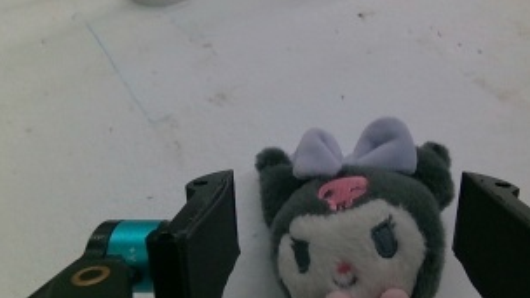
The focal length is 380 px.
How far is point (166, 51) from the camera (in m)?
0.26
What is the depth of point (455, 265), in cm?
16.8
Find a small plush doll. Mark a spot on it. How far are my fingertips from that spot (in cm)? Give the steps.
Where the fingertips would meet: pixel (342, 204), depth ≈ 11.4 cm
Small plush doll: pixel (353, 206), depth ≈ 12.0 cm
Forward = object depth − fingertip depth = 12.0 − 11.4 = 0.6 cm
Right of the fingertips ≈ 0.4 cm
Down from the fingertips ≈ 0.1 cm
Total distance = √(forward² + right² + down²) = √(0.6² + 0.4² + 0.1²) = 0.7 cm
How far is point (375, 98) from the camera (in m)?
0.23
